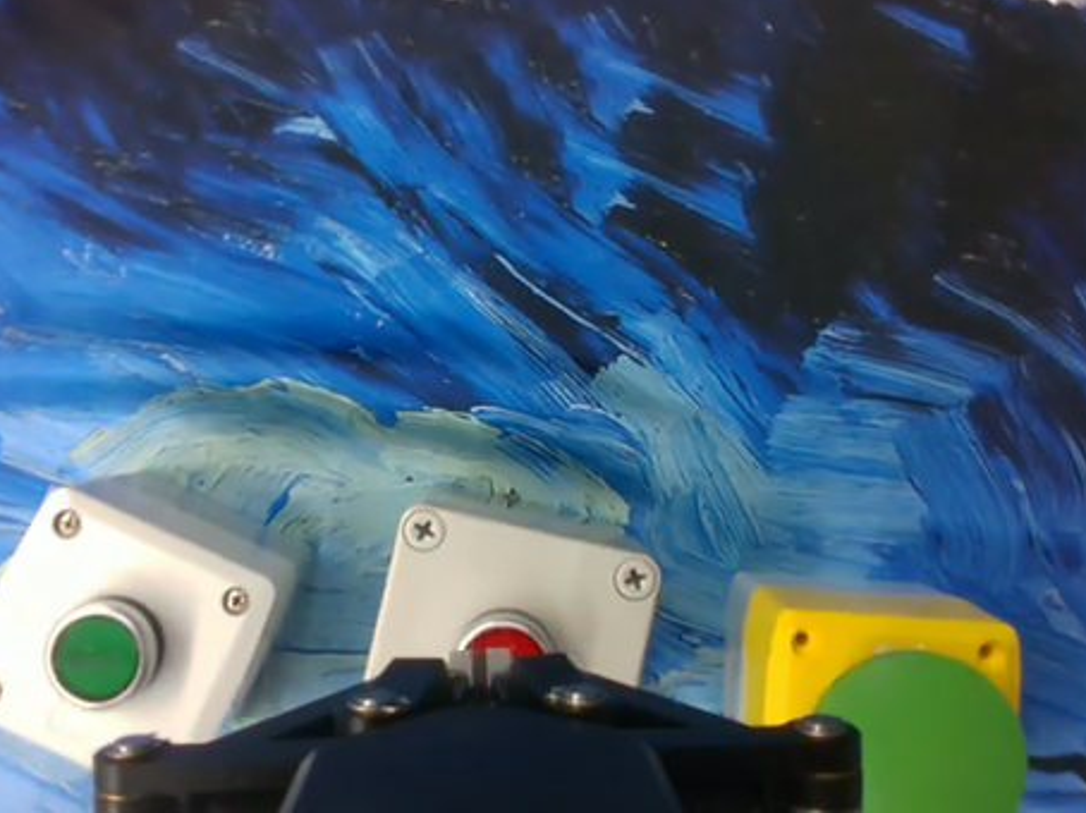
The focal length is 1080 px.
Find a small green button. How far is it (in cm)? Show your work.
Location: (94, 658)
Opposite edges: (51, 658), (139, 658)
Apparent size = 139 - 51 = 88 px
Actual size ≈ 2.3 cm
Depth = focal length · actual size / apparent size = 1080 · 2.3 / 88 = 28.2 cm
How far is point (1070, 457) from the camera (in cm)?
36.8
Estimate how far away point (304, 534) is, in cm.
36.8
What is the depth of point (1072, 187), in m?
0.371
